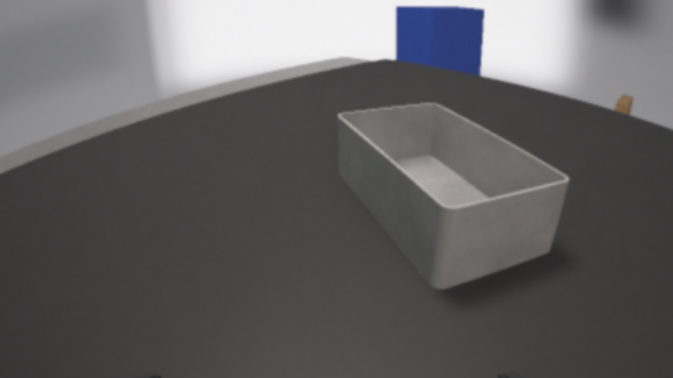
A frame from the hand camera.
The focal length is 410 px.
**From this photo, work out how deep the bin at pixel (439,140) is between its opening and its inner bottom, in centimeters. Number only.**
6.6

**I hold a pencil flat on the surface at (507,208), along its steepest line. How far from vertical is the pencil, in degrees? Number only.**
0

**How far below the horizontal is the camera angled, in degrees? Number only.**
28

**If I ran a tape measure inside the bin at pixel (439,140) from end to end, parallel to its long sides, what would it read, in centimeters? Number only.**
21.3

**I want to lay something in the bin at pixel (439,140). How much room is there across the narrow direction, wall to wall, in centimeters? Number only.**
11.9

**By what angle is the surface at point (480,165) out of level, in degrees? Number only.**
90

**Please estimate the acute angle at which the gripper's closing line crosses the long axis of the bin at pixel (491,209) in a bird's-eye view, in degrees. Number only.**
70

